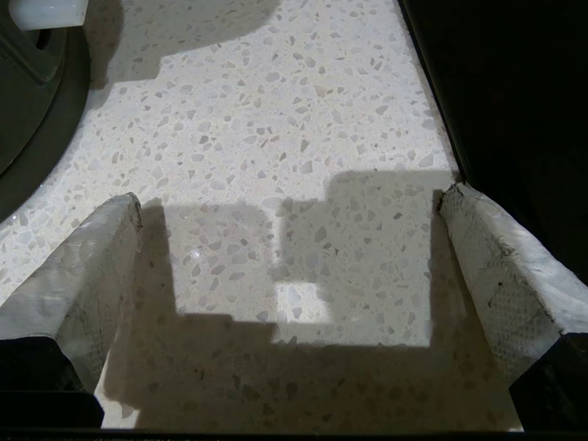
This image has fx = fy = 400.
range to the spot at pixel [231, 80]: 157 mm.
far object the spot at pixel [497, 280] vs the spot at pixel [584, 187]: The spot at pixel [584, 187].
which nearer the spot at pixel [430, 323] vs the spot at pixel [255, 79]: The spot at pixel [430, 323].
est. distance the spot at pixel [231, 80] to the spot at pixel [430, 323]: 115 mm.
